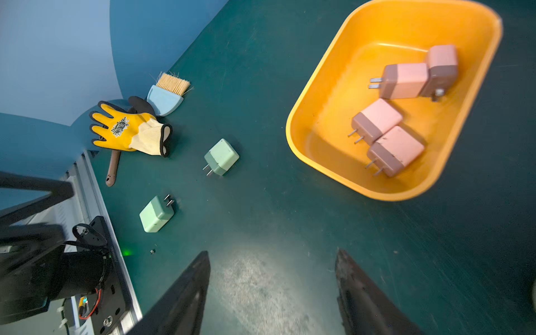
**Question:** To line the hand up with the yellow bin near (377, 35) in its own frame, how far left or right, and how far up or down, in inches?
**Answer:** 6.5 inches to the right, 4.7 inches up.

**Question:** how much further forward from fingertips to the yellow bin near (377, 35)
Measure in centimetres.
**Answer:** 28.4 centimetres.

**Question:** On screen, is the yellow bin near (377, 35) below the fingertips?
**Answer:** No.

